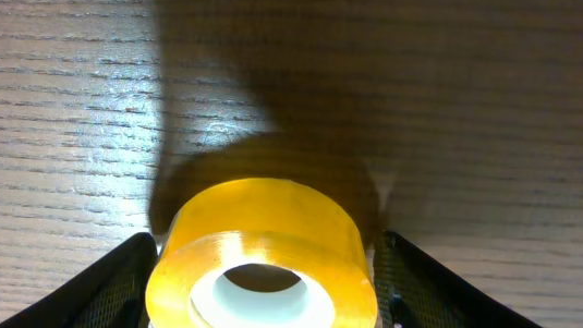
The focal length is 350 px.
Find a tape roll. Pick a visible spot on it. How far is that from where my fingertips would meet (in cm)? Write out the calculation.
Where the fingertips would meet: pixel (260, 260), depth ≈ 9.5 cm
Tape roll: pixel (258, 220), depth ≈ 7.6 cm
Forward = object depth - fingertip depth = 7.6 - 9.5 = -1.9 cm
Right of the fingertips ≈ 0.0 cm
Down from the fingertips ≈ -1.5 cm
Straight-line distance = √(forward² + right² + down²) = √((-1.9)² + 0.0² + (-1.5)²) = 2.4 cm
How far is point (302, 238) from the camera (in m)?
0.075
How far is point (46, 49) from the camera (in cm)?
7.6
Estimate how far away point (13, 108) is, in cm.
8.3
